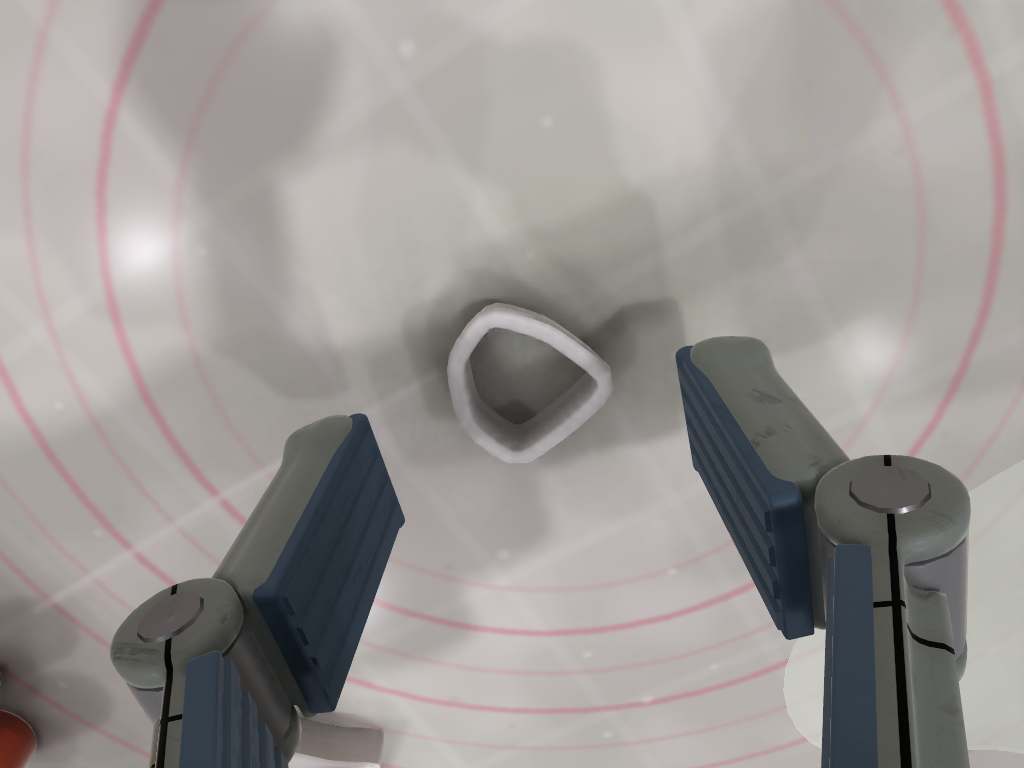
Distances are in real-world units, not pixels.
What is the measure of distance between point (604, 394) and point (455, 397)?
0.027m

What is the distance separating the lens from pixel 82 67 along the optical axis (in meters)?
0.133

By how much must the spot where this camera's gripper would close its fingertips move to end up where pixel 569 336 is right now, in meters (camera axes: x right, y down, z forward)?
(0.007, -0.022, 0.018)

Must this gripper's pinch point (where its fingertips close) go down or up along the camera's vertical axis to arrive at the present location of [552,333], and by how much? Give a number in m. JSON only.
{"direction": "up", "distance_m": 0.022}

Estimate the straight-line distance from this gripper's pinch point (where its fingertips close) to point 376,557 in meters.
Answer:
0.028

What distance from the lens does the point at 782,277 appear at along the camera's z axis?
0.148 meters

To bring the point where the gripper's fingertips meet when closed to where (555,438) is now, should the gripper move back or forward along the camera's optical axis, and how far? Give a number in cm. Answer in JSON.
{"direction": "forward", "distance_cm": 2.7}

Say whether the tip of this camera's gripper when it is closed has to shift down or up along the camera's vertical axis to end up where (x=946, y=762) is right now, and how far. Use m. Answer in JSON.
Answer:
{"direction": "down", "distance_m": 0.017}

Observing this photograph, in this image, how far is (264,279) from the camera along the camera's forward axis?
0.150 m

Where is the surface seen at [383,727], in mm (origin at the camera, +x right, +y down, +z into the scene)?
(-32, 87, 205)

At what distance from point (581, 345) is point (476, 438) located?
0.027 metres

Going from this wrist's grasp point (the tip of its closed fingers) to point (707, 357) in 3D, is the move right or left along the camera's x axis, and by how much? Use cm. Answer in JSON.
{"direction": "right", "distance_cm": 2.5}

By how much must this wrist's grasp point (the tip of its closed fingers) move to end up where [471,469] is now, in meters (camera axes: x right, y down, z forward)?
(-0.012, 0.004, 0.042)

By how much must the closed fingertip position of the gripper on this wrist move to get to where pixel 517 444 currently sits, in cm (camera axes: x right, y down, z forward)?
(-0.2, -0.2, 3.0)

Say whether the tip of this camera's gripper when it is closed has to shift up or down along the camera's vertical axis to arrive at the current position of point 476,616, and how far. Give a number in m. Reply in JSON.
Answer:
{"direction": "down", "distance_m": 0.040}

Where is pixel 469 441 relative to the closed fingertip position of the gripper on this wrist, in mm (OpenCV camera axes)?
(-12, -2, 39)

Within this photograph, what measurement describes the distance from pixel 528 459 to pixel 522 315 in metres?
0.029

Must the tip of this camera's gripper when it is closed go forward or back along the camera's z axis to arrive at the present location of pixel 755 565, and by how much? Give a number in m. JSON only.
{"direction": "back", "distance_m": 0.020}

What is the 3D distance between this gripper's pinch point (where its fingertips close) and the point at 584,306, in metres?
0.039

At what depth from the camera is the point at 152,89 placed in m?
0.135
